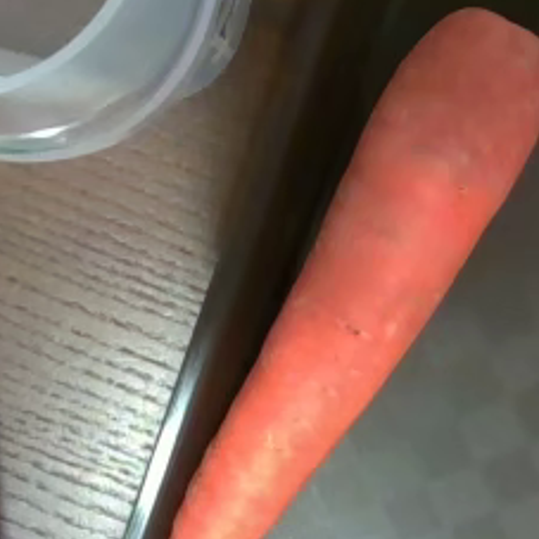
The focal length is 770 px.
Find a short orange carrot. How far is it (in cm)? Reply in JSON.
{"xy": [457, 119], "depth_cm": 13.5}
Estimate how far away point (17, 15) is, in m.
0.164
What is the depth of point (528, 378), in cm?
17.7
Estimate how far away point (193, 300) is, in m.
0.178
